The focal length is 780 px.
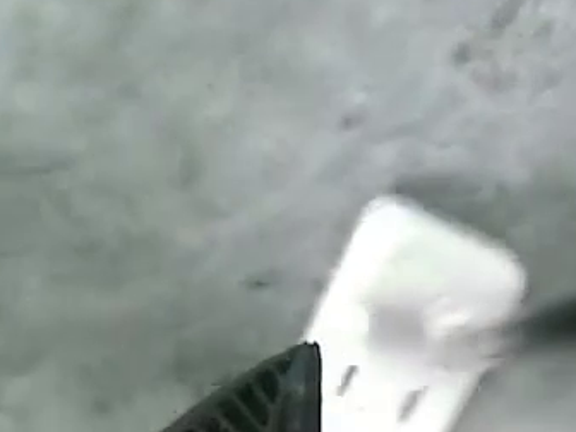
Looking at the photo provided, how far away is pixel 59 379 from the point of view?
0.202 meters

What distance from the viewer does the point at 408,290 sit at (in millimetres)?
161

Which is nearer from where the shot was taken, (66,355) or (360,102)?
(360,102)

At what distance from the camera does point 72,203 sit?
19.5 cm

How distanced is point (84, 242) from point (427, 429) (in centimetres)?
9.4

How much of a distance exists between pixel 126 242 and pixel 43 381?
0.144 ft

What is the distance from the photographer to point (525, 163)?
15.6 centimetres

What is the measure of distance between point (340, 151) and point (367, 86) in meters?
0.015

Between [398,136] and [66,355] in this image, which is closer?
[398,136]

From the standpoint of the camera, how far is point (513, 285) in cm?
15.7

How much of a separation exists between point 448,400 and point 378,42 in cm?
7.7

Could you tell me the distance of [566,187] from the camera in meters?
0.154

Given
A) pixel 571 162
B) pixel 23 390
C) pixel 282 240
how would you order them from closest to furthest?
1. pixel 571 162
2. pixel 282 240
3. pixel 23 390

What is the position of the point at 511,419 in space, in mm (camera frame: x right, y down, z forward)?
(48, 44, 163)

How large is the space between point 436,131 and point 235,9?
52 mm

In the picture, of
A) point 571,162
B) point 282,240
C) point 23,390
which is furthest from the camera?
point 23,390

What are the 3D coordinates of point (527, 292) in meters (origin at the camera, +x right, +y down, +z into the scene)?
(0.050, 0.016, 0.159)

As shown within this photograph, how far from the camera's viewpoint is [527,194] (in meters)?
0.157

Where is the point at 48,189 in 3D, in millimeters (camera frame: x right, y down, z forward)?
(-58, -6, 197)

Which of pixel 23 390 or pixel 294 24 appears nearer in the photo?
pixel 294 24

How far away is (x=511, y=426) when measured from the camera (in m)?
0.163

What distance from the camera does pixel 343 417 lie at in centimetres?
16.9

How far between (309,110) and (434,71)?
29 mm
